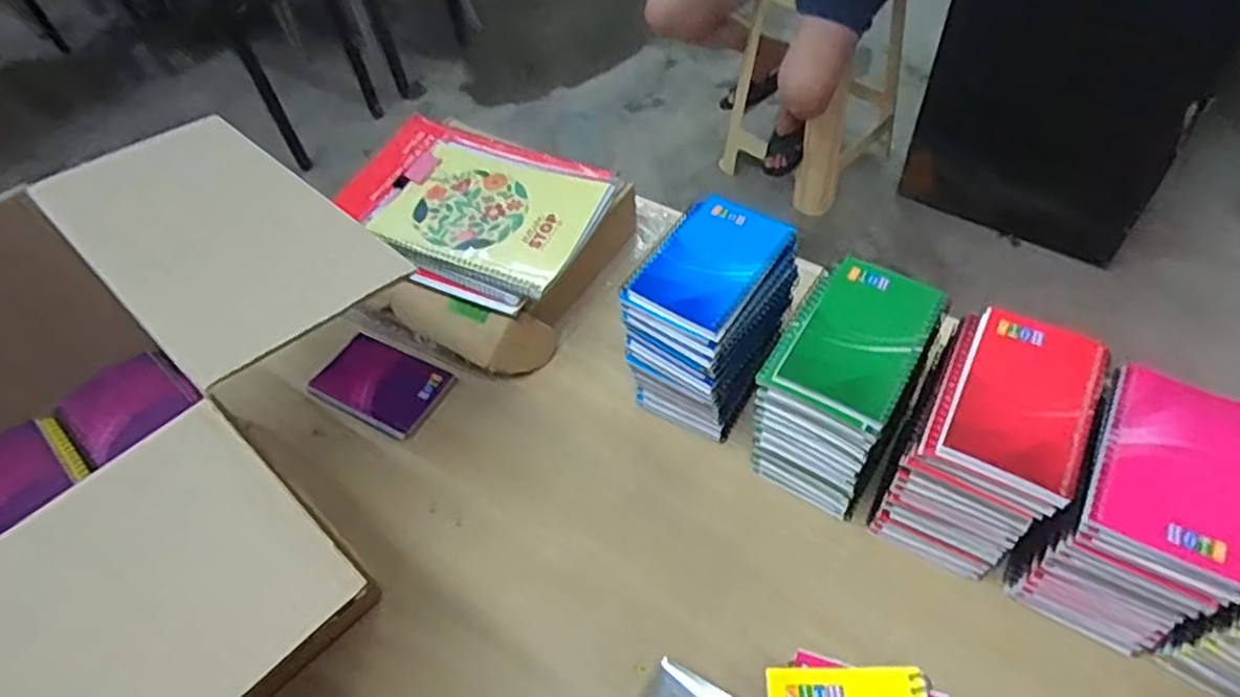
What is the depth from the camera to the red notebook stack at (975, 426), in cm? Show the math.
Edge pixels: (1062, 327), (948, 570)
True span across the line of sight ≈ 20.2 cm
Span in pixels = √((1062 - 948)² + (570 - 327)²) = 268 px
Focal length ≈ 730 px
Distance from the camera = focal length × true span / span in pixels = 730 × 20.2 / 268 = 55.0 cm
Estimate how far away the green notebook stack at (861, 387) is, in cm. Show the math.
Edge pixels: (892, 270), (783, 488)
True span across the line of sight ≈ 19.8 cm
Span in pixels = √((892 - 783)² + (488 - 270)²) = 244 px
Distance from the camera = focal length × true span / span in pixels = 730 × 19.8 / 244 = 59.2 cm
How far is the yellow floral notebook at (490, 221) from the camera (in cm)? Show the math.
Edge pixels: (366, 226), (614, 185)
True span across the line of sight ≈ 25.3 cm
Span in pixels = √((614 - 366)² + (226 - 185)²) = 251 px
Distance from the camera = focal length × true span / span in pixels = 730 × 25.3 / 251 = 73.6 cm
